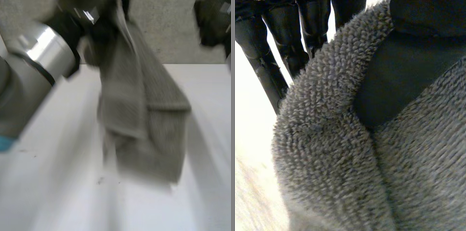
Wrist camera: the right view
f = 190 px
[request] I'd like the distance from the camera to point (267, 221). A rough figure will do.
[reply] ~54 centimetres
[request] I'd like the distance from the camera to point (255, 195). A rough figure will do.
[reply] ~55 centimetres
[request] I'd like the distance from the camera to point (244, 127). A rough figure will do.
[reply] ~60 centimetres
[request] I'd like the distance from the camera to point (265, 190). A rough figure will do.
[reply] ~56 centimetres
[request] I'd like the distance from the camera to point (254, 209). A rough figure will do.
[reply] ~53 centimetres
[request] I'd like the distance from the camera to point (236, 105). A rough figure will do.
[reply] ~61 centimetres
